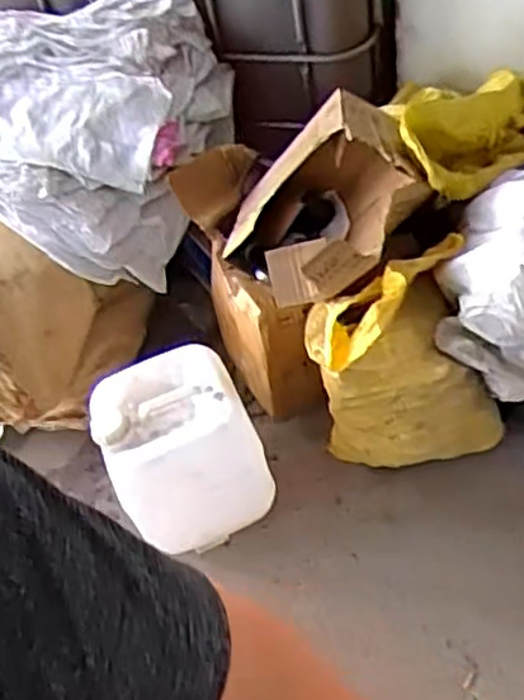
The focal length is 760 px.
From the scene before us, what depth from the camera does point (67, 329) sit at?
1.639 meters

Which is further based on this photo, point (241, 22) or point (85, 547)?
point (241, 22)

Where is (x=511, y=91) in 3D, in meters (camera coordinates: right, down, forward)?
(0.472, -0.488, 1.434)

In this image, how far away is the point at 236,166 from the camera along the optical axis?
1.582m

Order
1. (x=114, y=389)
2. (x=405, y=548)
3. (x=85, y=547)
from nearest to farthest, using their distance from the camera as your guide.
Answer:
(x=85, y=547), (x=114, y=389), (x=405, y=548)

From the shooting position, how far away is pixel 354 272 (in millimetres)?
1297

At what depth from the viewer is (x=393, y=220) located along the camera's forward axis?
4.482 feet

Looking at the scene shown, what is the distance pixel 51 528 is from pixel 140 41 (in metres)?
1.474

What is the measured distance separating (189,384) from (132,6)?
31.50 inches

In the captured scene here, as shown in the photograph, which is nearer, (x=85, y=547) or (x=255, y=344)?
(x=85, y=547)

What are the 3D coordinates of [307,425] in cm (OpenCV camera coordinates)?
(10.3, 17.1, 170.9)

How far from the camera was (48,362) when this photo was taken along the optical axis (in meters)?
1.642

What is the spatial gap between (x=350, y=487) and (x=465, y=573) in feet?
0.948

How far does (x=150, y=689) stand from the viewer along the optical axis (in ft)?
1.002

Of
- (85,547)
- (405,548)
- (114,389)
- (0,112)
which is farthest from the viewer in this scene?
(0,112)

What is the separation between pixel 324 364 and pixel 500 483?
45.2 centimetres

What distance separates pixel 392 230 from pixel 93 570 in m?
1.175

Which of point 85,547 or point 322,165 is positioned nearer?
point 85,547

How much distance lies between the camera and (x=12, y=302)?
1542mm

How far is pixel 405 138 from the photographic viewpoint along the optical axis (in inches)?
52.86

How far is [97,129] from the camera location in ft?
5.262

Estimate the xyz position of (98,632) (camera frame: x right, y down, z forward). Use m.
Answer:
(-0.064, 0.110, 0.294)

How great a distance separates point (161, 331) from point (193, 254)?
0.202 metres
